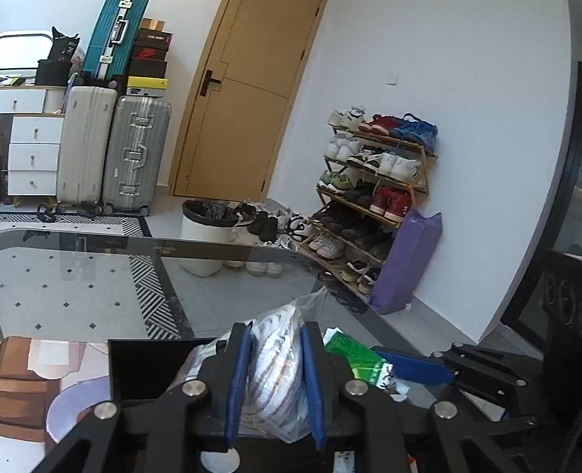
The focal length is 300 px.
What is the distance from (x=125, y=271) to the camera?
381 mm

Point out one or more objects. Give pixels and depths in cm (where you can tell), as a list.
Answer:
- packet (355, 358)
- black box (144, 365): 18.1 cm
- glass table (54, 291)
- shoe rack (369, 195): 166.7 cm

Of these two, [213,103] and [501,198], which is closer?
[501,198]

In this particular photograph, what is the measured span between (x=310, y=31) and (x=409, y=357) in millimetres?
2848

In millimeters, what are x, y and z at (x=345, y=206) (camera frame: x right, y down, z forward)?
(356, -202, 1913)

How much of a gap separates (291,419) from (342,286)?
1.661 ft

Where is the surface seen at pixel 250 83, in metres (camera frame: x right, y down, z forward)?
(-0.319, -1.272, 2.201)

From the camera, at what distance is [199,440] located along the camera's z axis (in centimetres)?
5.8

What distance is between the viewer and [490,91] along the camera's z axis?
47.21 inches

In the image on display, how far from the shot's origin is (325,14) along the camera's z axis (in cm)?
216.4

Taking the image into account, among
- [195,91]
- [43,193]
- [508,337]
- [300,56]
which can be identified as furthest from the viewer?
[300,56]

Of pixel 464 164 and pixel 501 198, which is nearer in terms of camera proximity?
pixel 501 198

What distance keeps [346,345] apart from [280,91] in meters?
2.596

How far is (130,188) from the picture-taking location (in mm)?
1572

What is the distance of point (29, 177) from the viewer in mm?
1177

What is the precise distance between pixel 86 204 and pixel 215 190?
1.176m

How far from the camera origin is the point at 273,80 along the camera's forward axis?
229.4 centimetres

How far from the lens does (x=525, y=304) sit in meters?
1.524
